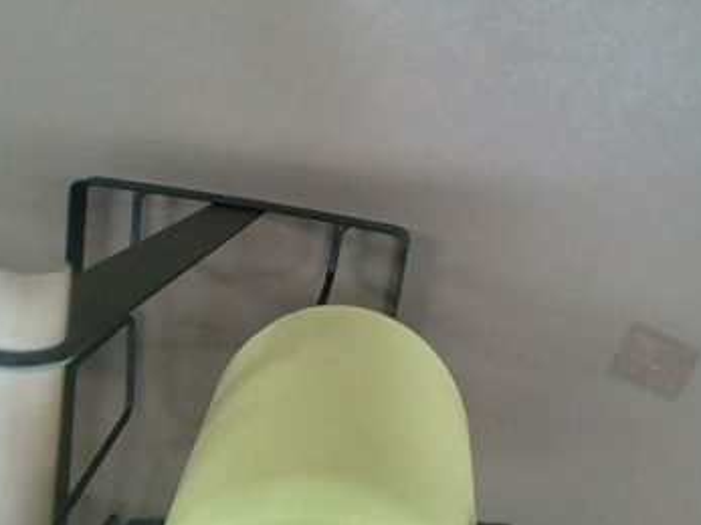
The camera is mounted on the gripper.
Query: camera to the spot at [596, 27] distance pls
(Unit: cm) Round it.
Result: 28 cm
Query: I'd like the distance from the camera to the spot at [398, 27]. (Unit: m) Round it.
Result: 0.29 m
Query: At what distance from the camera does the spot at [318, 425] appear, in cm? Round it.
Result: 15 cm
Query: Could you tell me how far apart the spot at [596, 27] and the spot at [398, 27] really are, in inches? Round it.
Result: 3 in
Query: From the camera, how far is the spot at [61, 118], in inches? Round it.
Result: 12 in
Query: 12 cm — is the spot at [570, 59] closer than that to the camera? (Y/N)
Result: N
